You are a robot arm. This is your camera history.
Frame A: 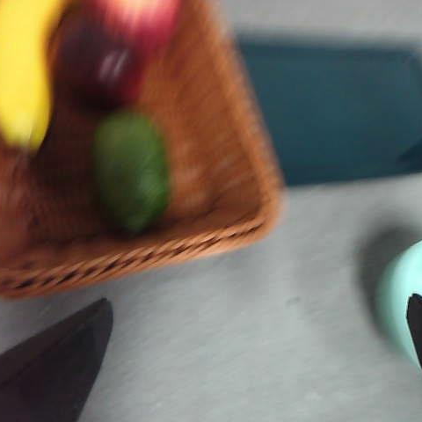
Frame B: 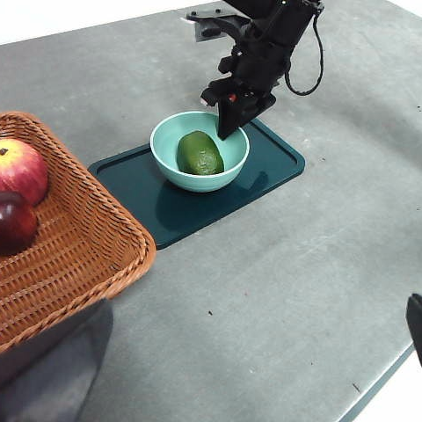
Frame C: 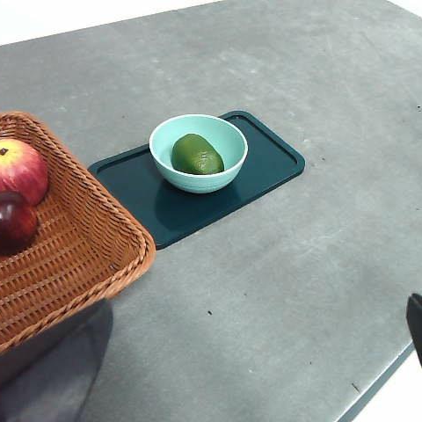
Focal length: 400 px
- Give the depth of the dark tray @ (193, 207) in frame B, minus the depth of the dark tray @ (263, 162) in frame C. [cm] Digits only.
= -7.6
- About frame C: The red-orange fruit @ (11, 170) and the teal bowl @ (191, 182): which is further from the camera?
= teal bowl
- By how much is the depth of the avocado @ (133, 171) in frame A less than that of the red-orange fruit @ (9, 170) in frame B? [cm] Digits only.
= 15.8
